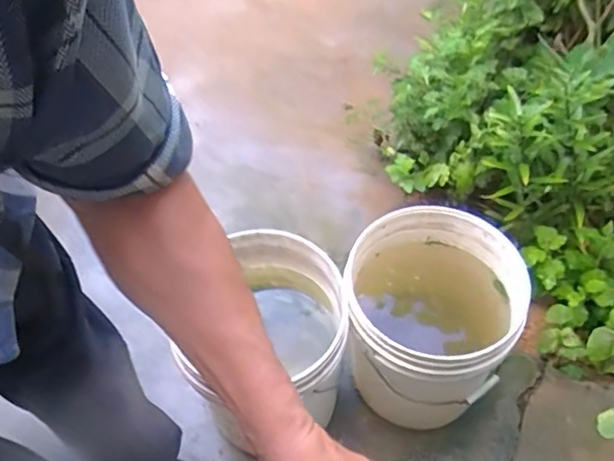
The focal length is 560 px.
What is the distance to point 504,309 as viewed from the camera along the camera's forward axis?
1015mm

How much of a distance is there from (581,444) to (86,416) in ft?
3.10

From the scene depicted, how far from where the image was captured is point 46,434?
3.508ft

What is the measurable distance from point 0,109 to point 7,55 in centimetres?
2.8

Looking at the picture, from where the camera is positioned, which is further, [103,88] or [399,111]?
[399,111]

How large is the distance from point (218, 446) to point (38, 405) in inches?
18.75

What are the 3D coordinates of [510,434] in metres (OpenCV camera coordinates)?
(0.414, 0.413, 1.144)

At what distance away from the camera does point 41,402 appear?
784mm

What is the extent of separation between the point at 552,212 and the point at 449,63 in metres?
0.39

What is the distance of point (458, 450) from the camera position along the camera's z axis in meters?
1.13

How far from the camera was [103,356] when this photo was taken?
0.85 m

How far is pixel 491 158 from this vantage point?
1132 millimetres

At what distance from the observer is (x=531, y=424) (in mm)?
1165

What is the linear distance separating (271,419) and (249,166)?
51.22 inches

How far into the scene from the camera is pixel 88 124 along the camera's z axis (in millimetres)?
283

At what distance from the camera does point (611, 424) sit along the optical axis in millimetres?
1135

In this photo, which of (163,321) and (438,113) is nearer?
(163,321)

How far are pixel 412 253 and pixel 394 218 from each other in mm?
103

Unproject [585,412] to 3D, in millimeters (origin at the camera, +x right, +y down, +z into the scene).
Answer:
(574, 375, 1161)

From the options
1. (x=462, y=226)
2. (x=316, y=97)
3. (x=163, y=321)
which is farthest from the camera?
(x=316, y=97)

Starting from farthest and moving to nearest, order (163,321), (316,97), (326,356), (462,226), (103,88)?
(316,97) → (462,226) → (326,356) → (163,321) → (103,88)

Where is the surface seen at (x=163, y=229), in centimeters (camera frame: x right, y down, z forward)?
(-9.8, -0.1, 38.2)

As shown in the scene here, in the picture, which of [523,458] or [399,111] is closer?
[523,458]
